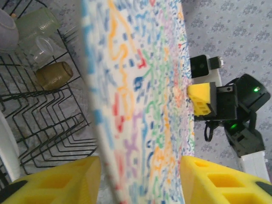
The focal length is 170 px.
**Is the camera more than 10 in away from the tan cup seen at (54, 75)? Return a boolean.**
True

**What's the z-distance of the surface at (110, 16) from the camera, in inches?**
2.7 in.

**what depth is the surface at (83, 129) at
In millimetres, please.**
599 mm.

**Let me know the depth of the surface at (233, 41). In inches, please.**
27.0 in.

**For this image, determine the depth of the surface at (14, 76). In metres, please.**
0.432 m.

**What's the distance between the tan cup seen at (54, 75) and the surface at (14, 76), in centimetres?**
9.6 cm.

